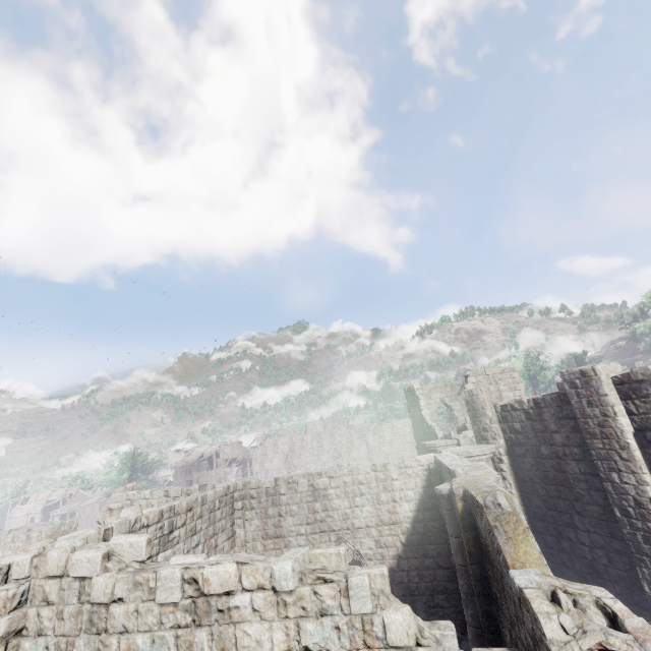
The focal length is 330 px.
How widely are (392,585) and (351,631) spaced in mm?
10147

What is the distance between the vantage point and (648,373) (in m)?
9.79

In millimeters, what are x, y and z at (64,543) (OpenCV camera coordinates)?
(-5238, 4381, 6535)

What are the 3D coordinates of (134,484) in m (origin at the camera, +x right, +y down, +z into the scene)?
(-12.65, 10.56, 21.59)

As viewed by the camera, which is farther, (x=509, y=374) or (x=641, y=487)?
(x=509, y=374)

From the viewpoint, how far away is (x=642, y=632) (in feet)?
13.3

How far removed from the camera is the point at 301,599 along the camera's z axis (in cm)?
505

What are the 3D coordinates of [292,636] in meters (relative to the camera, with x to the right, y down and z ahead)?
(-0.50, 4.70, 4.93)

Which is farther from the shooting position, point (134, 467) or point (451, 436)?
point (134, 467)

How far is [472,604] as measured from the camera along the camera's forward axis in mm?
8375

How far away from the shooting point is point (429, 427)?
23625 mm

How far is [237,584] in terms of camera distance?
5.25m

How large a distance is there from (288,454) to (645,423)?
50.1 m

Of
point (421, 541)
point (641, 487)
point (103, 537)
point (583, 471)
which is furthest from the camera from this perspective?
point (421, 541)

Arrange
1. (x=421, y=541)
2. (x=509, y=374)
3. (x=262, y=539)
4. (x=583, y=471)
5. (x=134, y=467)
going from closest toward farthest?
1. (x=583, y=471)
2. (x=421, y=541)
3. (x=262, y=539)
4. (x=509, y=374)
5. (x=134, y=467)

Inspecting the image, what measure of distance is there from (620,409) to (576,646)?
8998mm

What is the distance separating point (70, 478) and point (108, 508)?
84.7 metres

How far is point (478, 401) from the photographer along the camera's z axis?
15.3 m

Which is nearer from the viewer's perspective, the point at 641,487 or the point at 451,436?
the point at 641,487

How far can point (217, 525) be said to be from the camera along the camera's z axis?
12.9m

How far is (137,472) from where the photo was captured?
64.2 meters

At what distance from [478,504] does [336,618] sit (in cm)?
452

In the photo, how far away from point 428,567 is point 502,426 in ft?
21.5
